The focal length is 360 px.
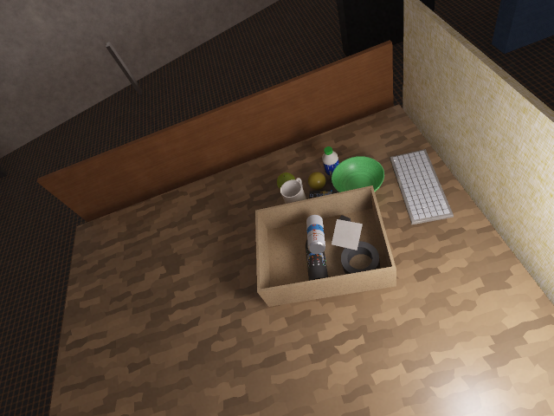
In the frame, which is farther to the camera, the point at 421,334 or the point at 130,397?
the point at 130,397

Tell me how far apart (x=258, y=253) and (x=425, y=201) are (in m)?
0.580

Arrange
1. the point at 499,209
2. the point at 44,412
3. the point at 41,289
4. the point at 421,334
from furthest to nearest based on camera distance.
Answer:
the point at 41,289
the point at 44,412
the point at 499,209
the point at 421,334

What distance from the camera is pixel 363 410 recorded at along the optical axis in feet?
3.040

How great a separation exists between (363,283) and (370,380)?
0.842ft

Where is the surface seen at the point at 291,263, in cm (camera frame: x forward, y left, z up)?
(122.3, -4.8, -18.6)

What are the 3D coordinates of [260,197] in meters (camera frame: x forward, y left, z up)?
(1.432, 0.067, 0.043)

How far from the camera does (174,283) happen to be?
4.282 ft

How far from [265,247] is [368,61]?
2.745 ft

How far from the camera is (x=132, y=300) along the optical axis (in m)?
1.314

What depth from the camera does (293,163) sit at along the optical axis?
148.9 centimetres

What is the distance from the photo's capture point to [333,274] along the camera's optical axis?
115.9cm

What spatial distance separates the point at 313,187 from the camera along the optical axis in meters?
1.343

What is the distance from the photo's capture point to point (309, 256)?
1137mm

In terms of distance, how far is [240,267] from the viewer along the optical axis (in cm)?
127.1

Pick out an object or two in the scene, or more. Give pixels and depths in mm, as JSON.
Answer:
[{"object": "tile", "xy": [346, 234], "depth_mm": 1148}, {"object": "ball", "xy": [317, 180], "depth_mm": 1325}, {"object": "bowl", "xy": [357, 174], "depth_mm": 1358}]

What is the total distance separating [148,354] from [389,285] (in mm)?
796

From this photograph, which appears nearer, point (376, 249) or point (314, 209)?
point (376, 249)
